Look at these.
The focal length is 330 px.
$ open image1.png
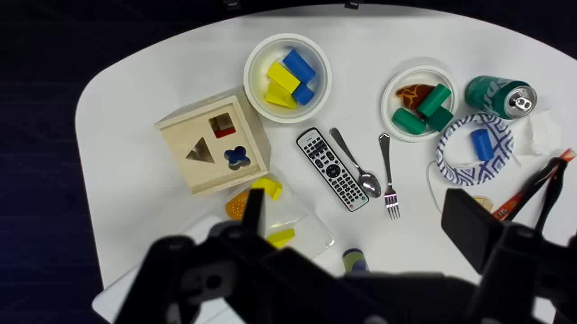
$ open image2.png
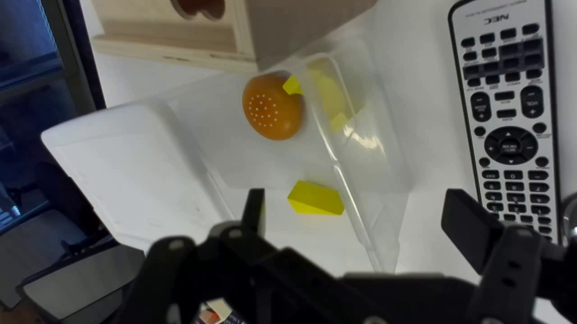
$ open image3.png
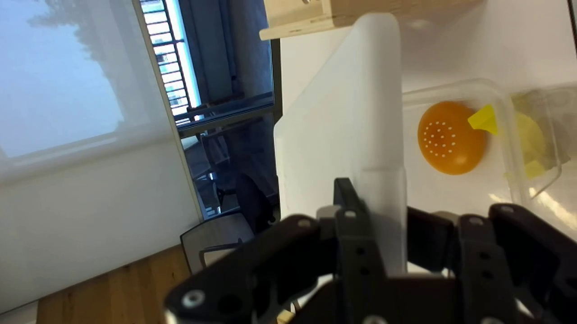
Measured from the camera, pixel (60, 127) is 188.7 centimeters away.
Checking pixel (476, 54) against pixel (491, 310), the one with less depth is pixel (491, 310).
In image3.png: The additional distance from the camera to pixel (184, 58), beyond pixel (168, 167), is 80.2 centimeters.
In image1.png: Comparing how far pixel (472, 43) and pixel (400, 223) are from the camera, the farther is pixel (400, 223).
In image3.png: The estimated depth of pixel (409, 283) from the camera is 9.3 centimeters.
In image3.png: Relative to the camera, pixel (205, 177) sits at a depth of 318.0 centimeters.
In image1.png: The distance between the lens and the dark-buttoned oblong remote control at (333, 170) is 69.3 centimeters.
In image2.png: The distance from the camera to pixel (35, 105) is 250.2 centimeters.
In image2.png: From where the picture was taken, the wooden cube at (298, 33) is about 17.3 centimeters away.
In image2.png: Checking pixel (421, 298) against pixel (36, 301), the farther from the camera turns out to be pixel (36, 301).
